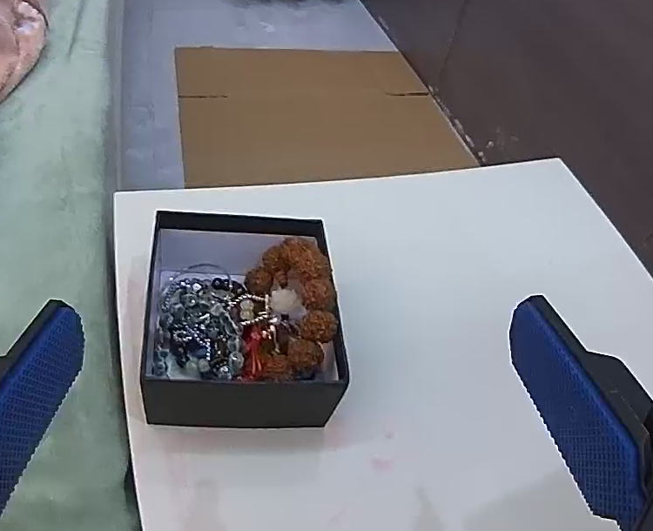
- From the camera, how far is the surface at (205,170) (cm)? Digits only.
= 108.5
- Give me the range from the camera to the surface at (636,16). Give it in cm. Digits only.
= 74.1
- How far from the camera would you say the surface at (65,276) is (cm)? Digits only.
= 34.5
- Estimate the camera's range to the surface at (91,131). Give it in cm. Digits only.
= 45.7
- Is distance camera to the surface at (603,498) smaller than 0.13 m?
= Yes.
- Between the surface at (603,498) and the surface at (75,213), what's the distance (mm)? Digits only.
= 397
